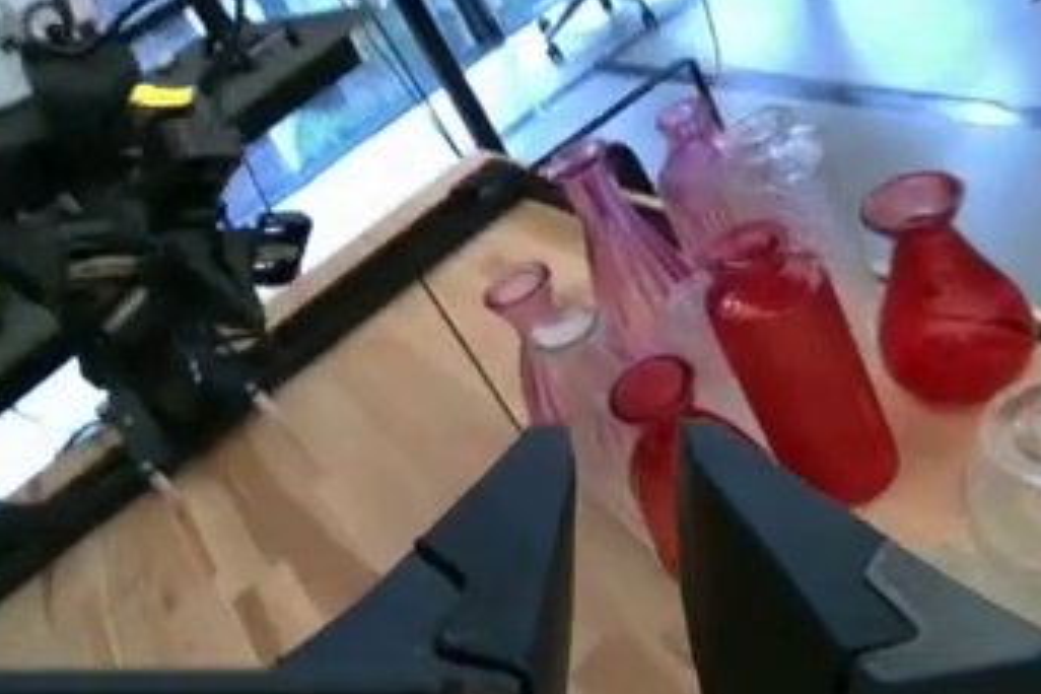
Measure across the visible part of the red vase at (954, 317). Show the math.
True size ≈ 10.8 cm
Endpoints: (934, 170), (966, 402)
Size in the image = √((966 − 934)² + (402 − 170)²) = 234 px
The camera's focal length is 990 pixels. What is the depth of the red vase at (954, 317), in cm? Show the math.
Distance from the camera = focal length × true size / size in the image = 990 × 10.8 / 234 = 45.7 cm
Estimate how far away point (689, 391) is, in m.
0.384
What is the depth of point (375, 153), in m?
3.376
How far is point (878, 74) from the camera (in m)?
2.640
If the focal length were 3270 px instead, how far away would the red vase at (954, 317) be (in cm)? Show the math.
Distance from the camera = focal length × true size / size in the image = 3270 × 10.8 / 234 = 150.9 cm
